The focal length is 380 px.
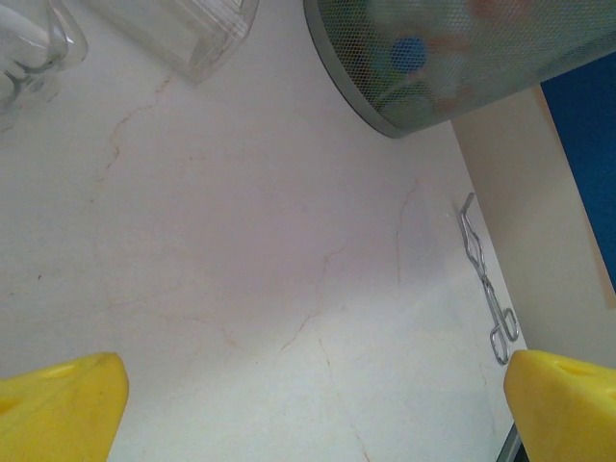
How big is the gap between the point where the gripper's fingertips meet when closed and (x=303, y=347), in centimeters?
16.5

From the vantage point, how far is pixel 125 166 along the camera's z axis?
0.198 m

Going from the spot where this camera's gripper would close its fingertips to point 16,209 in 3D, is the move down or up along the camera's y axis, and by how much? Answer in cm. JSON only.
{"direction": "up", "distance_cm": 4.4}

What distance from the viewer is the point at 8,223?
0.506ft

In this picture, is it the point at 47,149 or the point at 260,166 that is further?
the point at 260,166

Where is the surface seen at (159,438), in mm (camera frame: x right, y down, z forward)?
(-69, 96, 173)

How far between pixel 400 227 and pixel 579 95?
1.337 feet

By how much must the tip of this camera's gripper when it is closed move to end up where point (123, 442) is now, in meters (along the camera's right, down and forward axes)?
(-0.082, 0.057, 0.069)

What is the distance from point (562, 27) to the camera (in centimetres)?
28.5

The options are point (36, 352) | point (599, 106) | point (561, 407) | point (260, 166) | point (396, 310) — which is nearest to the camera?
point (561, 407)

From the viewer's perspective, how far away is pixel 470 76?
13.36 inches

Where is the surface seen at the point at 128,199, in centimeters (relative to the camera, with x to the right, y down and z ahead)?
(-9.3, -1.6, 19.4)

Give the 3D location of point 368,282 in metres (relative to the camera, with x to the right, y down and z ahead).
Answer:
(0.051, 0.045, 0.326)

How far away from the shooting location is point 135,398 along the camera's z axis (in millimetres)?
171

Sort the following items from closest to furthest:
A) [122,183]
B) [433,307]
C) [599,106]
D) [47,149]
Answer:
[47,149] → [122,183] → [433,307] → [599,106]

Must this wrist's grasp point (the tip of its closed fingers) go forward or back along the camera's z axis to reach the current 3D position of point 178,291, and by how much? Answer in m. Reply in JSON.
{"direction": "forward", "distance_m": 0.106}

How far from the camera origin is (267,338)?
233mm

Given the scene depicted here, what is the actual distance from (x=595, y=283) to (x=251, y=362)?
59.8 centimetres

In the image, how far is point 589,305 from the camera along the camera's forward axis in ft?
1.929

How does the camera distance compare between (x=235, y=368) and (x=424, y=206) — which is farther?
(x=424, y=206)

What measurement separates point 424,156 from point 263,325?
0.353 m

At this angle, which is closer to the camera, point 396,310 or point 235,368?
point 235,368

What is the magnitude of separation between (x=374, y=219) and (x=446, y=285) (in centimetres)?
14.1

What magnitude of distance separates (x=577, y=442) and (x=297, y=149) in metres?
0.265

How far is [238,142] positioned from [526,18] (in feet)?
0.778

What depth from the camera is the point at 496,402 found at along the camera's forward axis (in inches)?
17.54

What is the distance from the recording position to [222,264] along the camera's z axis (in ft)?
0.736
